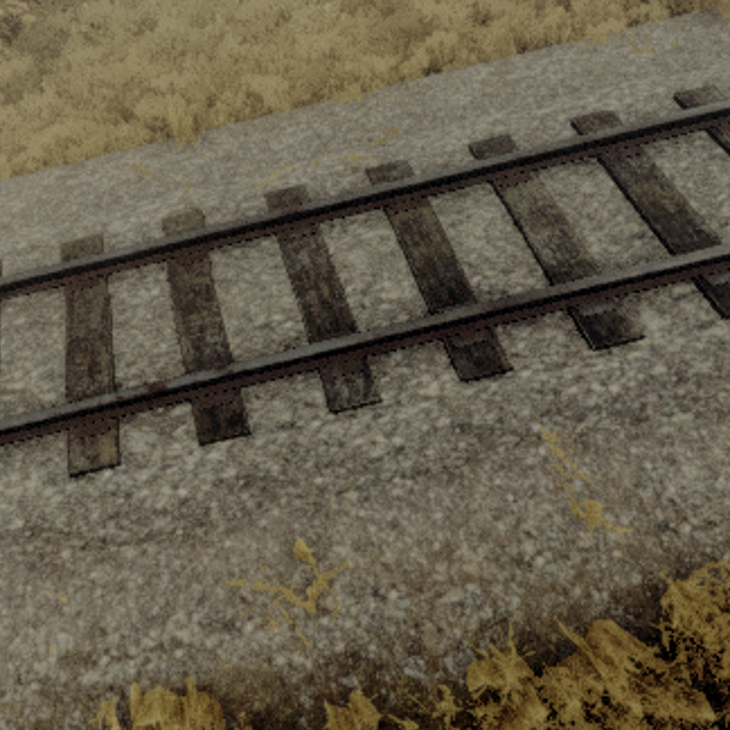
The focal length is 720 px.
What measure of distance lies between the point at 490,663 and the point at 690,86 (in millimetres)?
5838

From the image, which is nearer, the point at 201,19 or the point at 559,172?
the point at 559,172

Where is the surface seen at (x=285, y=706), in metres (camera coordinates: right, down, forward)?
(-0.57, 2.22, 5.04)

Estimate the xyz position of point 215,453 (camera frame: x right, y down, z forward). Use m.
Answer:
(-1.17, 0.66, 5.52)

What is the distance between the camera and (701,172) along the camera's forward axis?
6.98 m

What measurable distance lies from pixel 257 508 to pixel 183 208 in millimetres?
3159

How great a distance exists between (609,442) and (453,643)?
6.00ft

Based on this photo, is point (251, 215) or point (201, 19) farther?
point (201, 19)

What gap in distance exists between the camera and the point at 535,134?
24.0 ft

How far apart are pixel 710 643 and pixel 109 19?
949 cm

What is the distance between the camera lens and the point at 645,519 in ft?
18.0

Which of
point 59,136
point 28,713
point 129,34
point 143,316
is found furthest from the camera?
point 129,34

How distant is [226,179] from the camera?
730 cm

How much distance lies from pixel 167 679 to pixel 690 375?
14.2 ft

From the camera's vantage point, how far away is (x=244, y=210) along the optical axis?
22.5 ft

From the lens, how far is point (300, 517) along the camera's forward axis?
5441 millimetres

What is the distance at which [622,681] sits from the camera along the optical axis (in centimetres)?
497

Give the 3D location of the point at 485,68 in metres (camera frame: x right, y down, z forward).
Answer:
(1.33, -3.39, 8.21)

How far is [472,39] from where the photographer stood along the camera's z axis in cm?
899

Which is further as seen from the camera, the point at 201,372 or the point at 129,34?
the point at 129,34

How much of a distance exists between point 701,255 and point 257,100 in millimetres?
5206

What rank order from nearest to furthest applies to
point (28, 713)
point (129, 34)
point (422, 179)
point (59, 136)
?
point (28, 713) < point (422, 179) < point (59, 136) < point (129, 34)

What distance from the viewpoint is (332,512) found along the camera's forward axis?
546 cm
